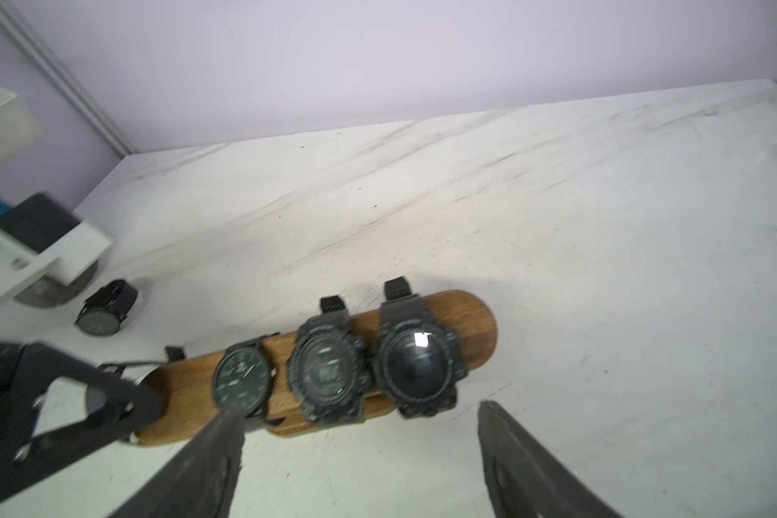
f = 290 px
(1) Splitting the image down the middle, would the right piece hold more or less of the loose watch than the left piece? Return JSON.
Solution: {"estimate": "less"}
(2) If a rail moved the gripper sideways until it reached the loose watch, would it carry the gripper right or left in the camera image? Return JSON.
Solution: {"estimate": "left"}
